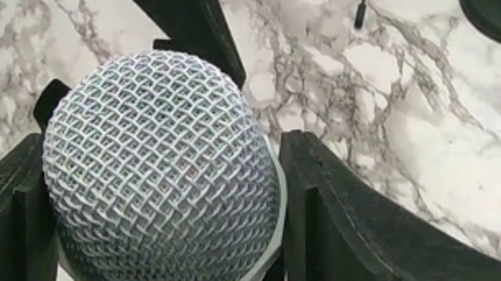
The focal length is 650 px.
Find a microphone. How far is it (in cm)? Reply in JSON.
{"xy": [163, 175], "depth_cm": 10.6}
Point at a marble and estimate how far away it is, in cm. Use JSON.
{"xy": [473, 132], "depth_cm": 53.9}
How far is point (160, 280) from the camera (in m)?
0.109
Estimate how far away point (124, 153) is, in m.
0.109
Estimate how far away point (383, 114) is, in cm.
55.4
